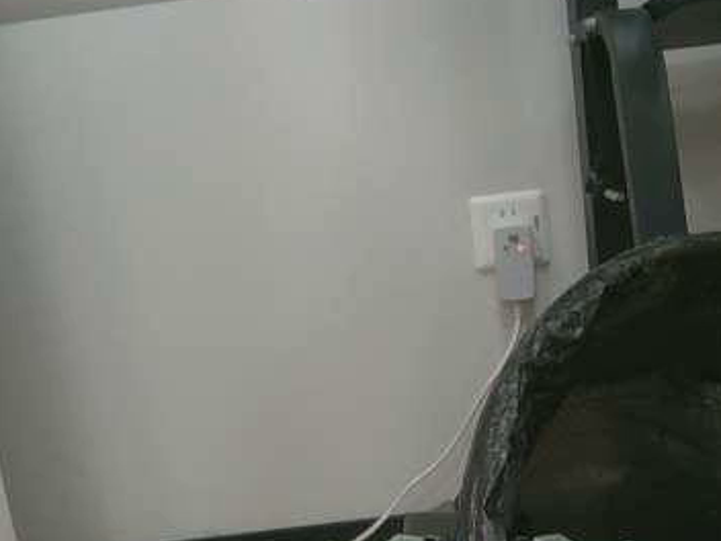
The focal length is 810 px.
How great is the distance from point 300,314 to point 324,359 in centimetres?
6.1

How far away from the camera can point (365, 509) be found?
97.6 cm

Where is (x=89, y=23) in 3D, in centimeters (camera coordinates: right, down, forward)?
(-29.5, -26.8, 93.2)

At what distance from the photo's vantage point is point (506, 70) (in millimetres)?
907

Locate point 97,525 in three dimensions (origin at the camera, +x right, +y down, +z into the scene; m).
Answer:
(-0.327, 0.318, 1.005)

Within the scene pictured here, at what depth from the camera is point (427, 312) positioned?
94.3cm

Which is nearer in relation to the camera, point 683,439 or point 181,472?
point 683,439

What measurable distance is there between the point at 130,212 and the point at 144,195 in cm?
2.6

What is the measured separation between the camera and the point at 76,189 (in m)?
0.955

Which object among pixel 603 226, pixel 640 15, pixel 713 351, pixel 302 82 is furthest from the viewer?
pixel 302 82

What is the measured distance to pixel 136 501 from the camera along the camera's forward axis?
998mm

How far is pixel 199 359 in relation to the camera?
970mm

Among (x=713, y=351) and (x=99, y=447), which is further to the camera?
(x=99, y=447)

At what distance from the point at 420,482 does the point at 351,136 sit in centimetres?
41.9

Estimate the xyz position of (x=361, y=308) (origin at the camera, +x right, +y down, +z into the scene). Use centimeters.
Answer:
(0.2, 4.6, 94.9)

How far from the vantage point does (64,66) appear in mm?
940

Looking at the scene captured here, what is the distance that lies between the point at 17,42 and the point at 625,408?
873 millimetres

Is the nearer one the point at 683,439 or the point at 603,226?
the point at 683,439

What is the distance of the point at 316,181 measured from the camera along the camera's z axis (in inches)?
36.83

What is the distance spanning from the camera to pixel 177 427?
38.66 inches

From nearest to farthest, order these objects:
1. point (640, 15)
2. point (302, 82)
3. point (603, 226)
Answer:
point (640, 15) < point (603, 226) < point (302, 82)

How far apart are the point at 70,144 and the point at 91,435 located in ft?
1.126

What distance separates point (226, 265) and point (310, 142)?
0.562 feet
